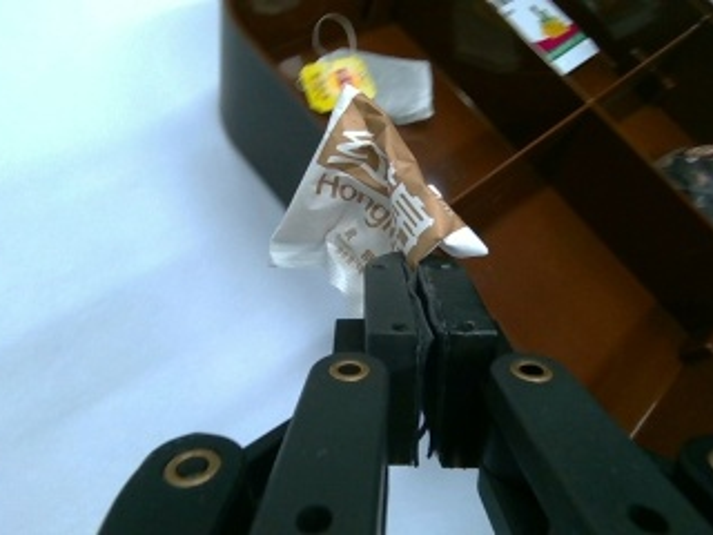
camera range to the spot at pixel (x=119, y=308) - 176 millimetres
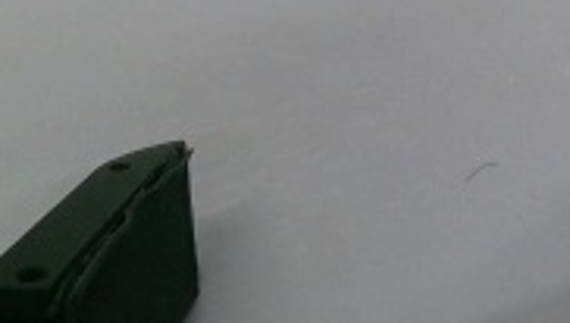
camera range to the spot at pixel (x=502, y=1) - 121 millimetres
